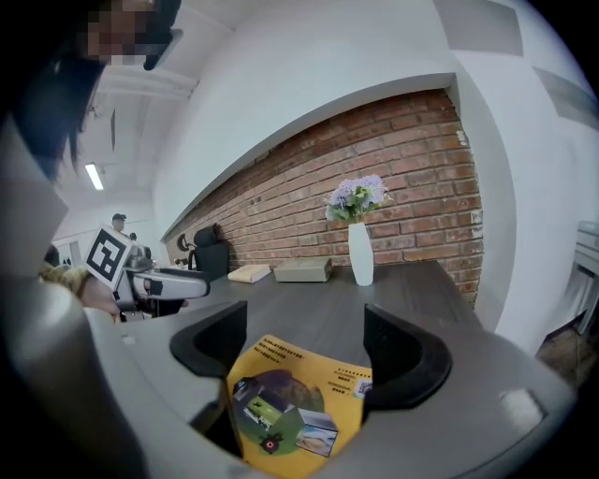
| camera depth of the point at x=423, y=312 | 24 cm |
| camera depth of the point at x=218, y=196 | 108 cm |
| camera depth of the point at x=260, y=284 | 65 cm |
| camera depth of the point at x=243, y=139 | 64 cm |
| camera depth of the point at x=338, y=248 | 65 cm |
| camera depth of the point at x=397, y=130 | 42 cm |
